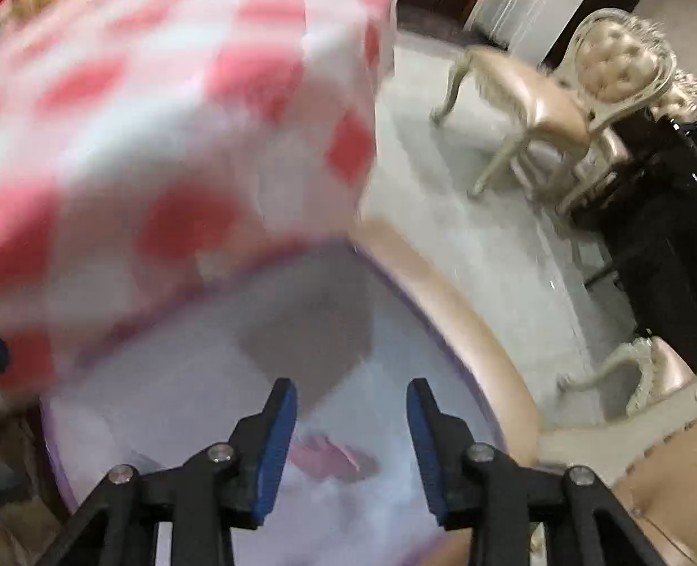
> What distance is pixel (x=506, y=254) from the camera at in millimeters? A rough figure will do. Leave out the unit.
1201
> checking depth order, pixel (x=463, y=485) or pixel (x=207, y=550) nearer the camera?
pixel (x=207, y=550)
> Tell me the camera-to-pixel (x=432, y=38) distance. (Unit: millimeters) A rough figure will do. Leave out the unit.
2204
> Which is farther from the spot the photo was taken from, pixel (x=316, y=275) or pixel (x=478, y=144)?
pixel (x=478, y=144)
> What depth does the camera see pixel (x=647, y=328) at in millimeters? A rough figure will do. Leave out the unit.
1171
